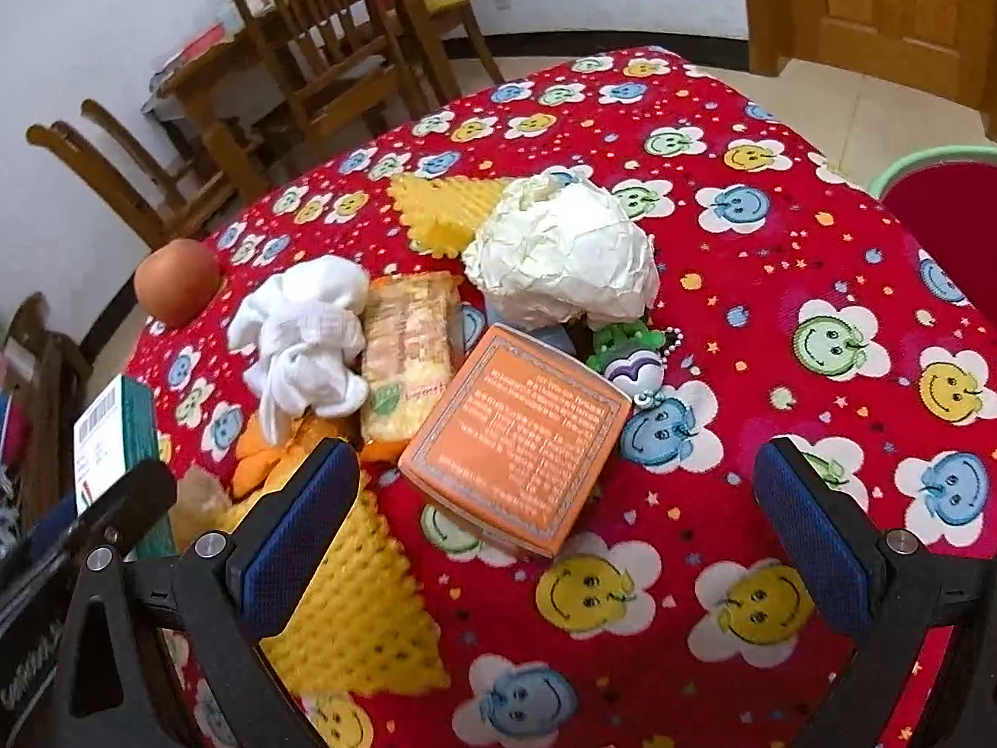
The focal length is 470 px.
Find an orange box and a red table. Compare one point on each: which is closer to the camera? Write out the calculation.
Orange box: at (513, 434), depth ~ 11.2 cm
Red table: at (761, 258), depth ~ 18.7 cm
Comparison: 11.2 < 18.7
Closer: orange box
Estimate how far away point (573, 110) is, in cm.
32.0
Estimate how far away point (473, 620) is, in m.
0.122
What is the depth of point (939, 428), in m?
0.120
